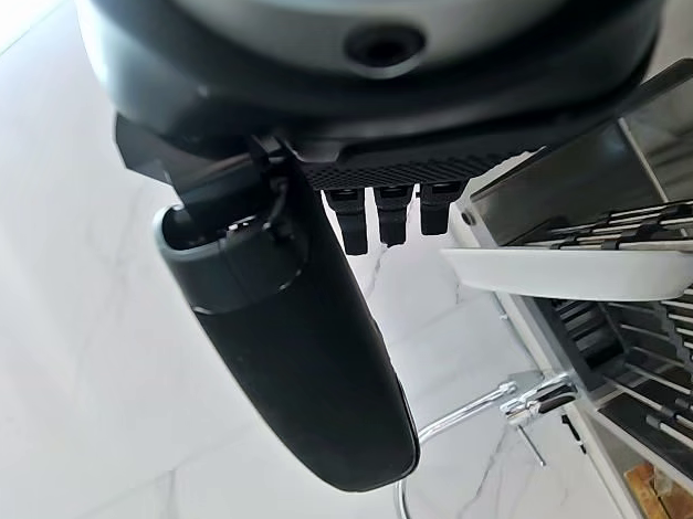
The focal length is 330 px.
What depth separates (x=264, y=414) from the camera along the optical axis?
0.247 feet

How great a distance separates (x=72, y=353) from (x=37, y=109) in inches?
17.41

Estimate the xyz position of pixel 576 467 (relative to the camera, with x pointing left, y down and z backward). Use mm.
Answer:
(-394, 357, -558)

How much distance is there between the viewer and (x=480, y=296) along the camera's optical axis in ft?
1.869

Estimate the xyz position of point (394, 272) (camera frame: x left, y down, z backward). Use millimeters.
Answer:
(-84, 23, -584)

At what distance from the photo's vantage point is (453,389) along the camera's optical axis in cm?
57.8

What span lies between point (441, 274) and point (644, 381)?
291mm

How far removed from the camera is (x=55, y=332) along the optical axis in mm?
608

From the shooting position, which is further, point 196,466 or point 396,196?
point 196,466

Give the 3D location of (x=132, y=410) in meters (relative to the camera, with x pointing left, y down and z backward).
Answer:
(0.385, 0.272, -0.597)

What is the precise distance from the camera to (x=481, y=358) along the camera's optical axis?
0.572 meters

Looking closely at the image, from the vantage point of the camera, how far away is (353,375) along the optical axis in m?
0.074

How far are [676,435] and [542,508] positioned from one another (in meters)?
0.393

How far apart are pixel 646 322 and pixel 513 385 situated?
185mm

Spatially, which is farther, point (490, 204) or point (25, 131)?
point (25, 131)

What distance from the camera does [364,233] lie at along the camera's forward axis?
0.526ft

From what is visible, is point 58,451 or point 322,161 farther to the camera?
point 58,451

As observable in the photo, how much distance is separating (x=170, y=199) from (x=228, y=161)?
60.6cm

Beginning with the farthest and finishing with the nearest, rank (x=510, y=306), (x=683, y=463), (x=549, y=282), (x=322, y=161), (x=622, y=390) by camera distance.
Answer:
(x=510, y=306) → (x=622, y=390) → (x=683, y=463) → (x=549, y=282) → (x=322, y=161)

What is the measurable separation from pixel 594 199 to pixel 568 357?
19.1cm

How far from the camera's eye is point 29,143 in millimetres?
605

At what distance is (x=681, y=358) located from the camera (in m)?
0.320

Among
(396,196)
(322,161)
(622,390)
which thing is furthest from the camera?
(622,390)
